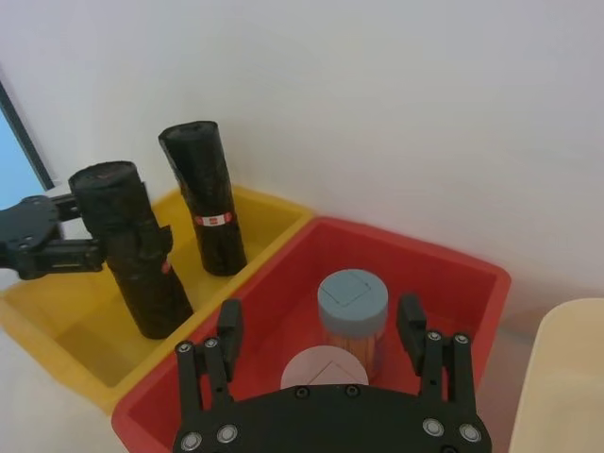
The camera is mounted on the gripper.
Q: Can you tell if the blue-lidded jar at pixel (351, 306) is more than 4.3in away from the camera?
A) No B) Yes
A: B)
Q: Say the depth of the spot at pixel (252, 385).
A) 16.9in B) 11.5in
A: B)
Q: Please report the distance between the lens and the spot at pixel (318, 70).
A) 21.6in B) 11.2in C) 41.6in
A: B)
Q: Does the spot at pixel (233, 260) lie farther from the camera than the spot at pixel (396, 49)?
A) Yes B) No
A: A)
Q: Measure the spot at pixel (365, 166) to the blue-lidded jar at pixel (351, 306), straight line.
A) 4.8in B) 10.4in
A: A)
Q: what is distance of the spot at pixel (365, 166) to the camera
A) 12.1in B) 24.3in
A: A)
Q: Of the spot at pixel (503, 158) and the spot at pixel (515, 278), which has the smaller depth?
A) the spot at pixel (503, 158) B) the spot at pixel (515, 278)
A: A)
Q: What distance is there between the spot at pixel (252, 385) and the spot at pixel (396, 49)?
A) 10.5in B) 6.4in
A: A)
